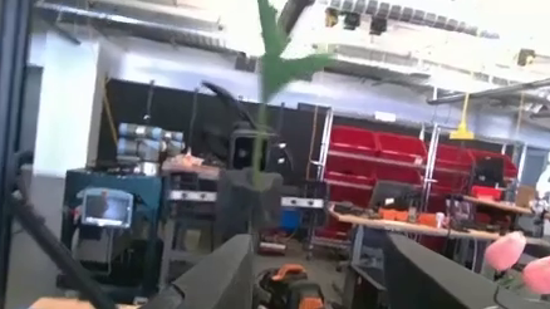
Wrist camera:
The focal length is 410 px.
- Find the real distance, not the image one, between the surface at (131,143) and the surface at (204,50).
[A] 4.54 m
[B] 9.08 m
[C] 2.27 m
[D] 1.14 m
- C
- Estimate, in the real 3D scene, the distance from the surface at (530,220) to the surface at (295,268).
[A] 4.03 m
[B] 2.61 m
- B
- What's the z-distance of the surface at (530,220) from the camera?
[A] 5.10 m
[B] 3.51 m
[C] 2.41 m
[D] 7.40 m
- B
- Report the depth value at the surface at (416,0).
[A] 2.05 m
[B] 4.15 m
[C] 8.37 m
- B
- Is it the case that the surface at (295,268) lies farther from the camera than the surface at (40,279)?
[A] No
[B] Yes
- A
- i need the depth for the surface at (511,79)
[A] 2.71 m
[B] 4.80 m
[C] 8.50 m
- B
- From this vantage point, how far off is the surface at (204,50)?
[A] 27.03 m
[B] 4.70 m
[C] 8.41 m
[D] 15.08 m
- B
